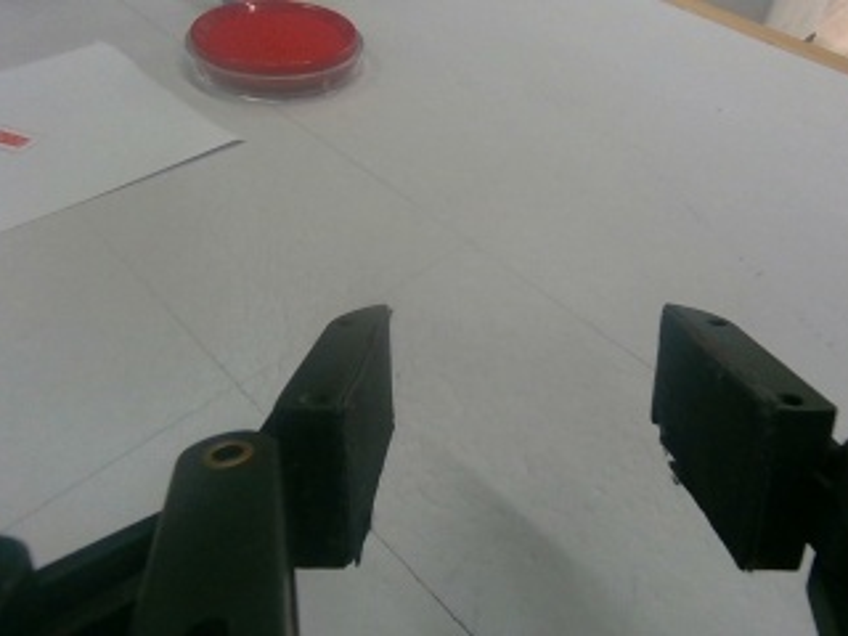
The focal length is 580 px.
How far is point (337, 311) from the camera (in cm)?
17.5
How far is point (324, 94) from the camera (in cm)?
26.1
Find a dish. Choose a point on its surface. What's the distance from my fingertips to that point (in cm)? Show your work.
Where the fingertips would meet: pixel (518, 361), depth ≈ 11.2 cm
Dish: pixel (274, 46), depth ≈ 26.0 cm
Forward = object depth − fingertip depth = 26.0 − 11.2 = 14.8 cm
Right of the fingertips ≈ -9.9 cm
Down from the fingertips ≈ -13.2 cm
Distance = √(forward² + right² + down²) = √(14.8² + (-9.9)² + (-13.2)²) = 22.2 cm
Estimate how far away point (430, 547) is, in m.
0.131
